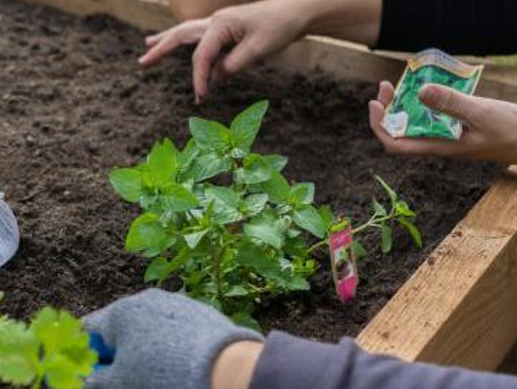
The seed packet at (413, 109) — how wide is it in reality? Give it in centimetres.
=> 7 cm
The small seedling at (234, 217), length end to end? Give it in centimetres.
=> 27 cm
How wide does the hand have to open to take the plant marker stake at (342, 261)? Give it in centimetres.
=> 2 cm
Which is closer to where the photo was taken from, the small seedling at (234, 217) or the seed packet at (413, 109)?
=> The small seedling
